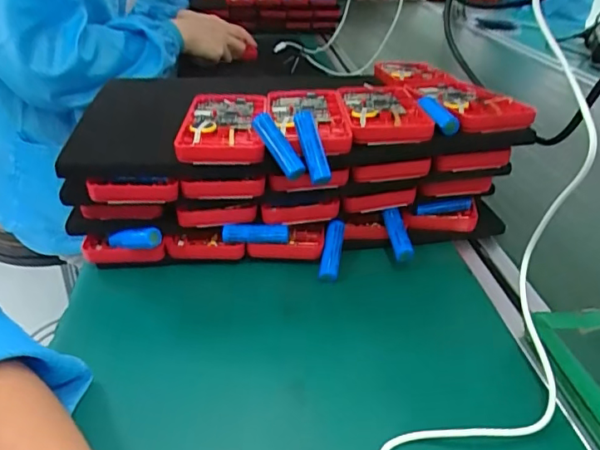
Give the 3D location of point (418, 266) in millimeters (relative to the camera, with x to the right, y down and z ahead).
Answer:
(98, 34, 431)

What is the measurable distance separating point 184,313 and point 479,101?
300 mm

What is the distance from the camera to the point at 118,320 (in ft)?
1.33

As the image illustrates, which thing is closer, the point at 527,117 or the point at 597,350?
the point at 597,350

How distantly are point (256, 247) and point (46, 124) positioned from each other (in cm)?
54.2

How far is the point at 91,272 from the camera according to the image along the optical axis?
414 mm

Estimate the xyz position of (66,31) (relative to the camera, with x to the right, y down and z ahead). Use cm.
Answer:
(-30.2, -24.9, 67.2)

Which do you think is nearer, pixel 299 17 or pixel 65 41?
pixel 65 41

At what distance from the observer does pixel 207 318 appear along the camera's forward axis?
1.338 feet

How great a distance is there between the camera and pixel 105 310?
1.335ft

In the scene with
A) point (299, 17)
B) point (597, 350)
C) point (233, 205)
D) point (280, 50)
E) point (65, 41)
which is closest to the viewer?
point (597, 350)

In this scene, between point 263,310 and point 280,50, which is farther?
point 280,50

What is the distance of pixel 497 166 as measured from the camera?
0.42m

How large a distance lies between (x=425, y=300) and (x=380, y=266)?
2.34 inches

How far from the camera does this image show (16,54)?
0.66 metres

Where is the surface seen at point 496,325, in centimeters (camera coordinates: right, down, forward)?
(13.4, 6.9, 35.6)

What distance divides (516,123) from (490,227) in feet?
0.33

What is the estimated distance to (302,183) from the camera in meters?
0.39

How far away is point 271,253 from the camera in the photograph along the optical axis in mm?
412

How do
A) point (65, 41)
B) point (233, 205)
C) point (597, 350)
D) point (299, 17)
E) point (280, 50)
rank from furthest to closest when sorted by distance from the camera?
1. point (299, 17)
2. point (280, 50)
3. point (65, 41)
4. point (233, 205)
5. point (597, 350)

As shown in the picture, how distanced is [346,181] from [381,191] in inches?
1.33

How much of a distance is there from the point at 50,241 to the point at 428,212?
0.66 meters

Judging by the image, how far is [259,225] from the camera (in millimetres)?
401
